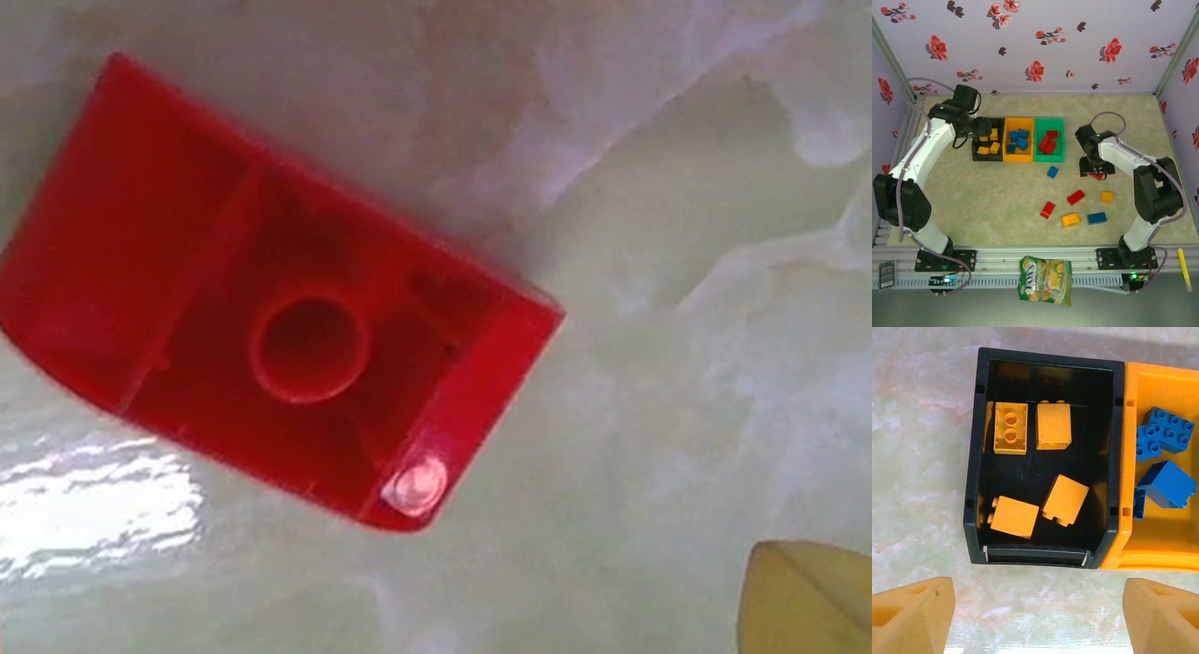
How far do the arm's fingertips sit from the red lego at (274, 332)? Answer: 3.1 cm
